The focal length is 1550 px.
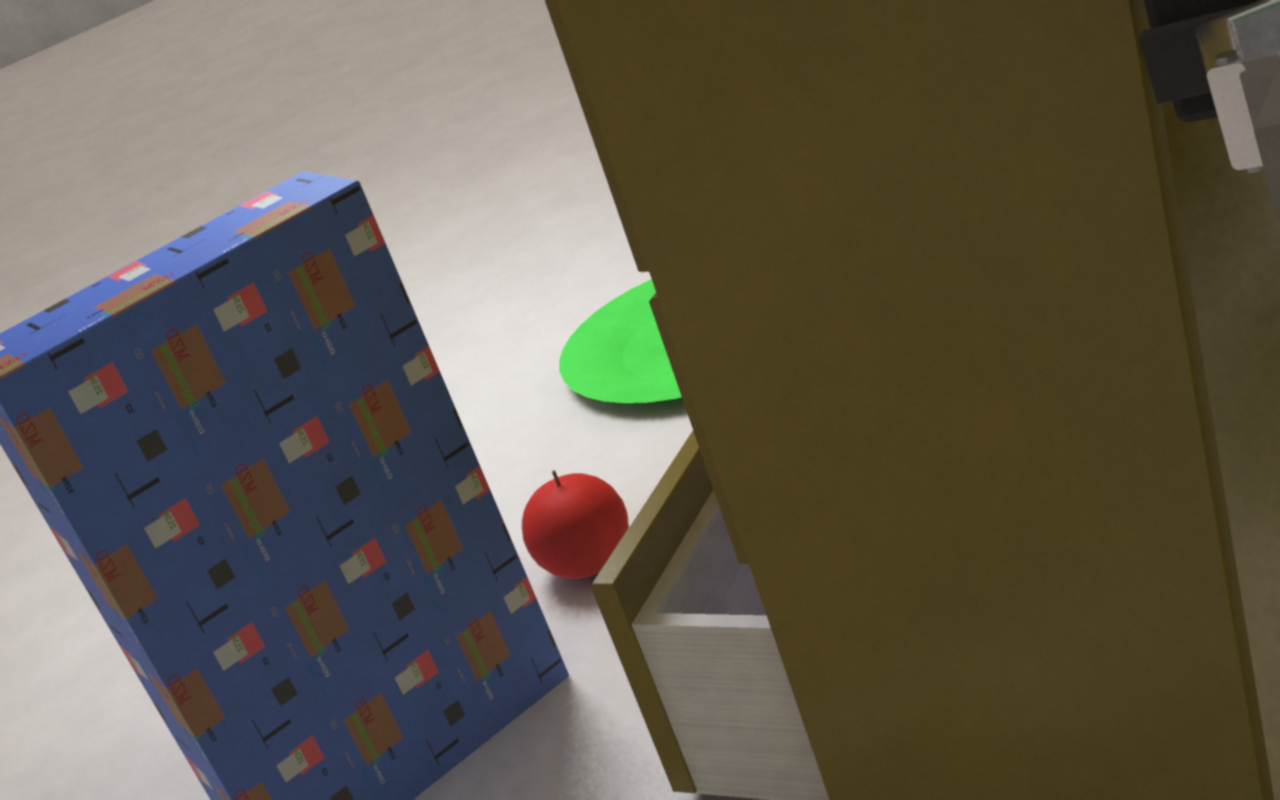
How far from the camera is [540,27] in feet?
7.09

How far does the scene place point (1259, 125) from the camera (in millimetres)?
298

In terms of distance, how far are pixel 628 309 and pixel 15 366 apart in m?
0.64

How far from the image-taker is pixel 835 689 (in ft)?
2.09

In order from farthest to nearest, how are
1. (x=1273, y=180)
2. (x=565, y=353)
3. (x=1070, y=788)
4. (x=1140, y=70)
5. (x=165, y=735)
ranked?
(x=565, y=353) > (x=165, y=735) > (x=1070, y=788) > (x=1140, y=70) > (x=1273, y=180)

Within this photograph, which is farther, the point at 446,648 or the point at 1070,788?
the point at 446,648

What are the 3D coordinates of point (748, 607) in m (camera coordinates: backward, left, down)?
(-0.769, -0.054, 0.103)

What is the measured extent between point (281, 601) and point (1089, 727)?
0.37 meters

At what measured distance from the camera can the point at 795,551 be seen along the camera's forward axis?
0.60 metres

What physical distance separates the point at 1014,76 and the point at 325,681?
45.9 centimetres

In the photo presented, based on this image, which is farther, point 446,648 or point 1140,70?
point 446,648

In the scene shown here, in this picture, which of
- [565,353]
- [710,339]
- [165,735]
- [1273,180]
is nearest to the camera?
[1273,180]

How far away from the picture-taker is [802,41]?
48.4 cm

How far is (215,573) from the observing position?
27.94 inches

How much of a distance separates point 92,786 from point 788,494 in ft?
1.73

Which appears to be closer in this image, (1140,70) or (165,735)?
(1140,70)

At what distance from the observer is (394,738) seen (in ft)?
2.59

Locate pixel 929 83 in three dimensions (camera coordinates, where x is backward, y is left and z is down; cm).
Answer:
(-47.5, -8.9, -9.7)

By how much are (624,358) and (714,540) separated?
1.441 feet

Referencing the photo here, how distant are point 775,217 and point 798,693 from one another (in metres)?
0.22

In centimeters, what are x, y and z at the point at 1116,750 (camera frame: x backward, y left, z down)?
(-59.4, -18.2, 13.4)

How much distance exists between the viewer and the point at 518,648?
82.7cm

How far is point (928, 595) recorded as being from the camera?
58.9cm
